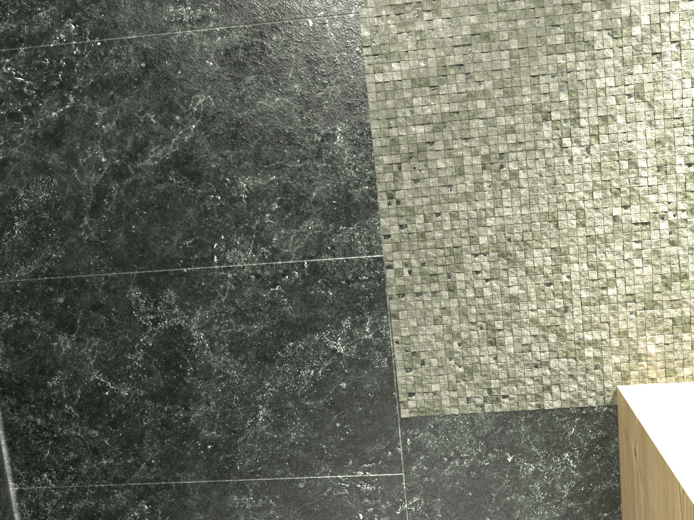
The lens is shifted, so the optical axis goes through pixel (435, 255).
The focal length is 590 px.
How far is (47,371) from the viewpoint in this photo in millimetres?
1503

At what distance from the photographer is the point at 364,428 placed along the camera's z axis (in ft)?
4.79

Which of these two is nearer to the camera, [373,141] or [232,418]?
[373,141]

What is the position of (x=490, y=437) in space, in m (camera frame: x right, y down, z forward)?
(0.13, 0.44, 1.44)

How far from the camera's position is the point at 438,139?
4.43 feet

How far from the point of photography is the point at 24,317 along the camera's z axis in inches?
58.5

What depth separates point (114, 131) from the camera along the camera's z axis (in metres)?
1.41

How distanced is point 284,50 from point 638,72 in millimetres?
793

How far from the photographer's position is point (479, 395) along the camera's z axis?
1.43 metres

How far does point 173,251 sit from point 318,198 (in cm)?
38

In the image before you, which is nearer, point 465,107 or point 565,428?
point 465,107

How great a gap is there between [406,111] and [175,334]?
2.58ft

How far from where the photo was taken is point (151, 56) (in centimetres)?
138

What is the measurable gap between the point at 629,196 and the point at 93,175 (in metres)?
1.27

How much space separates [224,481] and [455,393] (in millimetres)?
637

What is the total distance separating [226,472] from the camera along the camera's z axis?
4.94 feet

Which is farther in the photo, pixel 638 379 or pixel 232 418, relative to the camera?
pixel 232 418

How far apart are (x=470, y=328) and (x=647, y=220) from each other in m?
0.47

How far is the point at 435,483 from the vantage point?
1468mm

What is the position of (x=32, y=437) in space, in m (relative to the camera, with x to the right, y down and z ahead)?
(-1.04, 0.47, 1.53)

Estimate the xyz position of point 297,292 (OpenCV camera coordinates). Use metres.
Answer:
(-0.33, 0.09, 1.43)
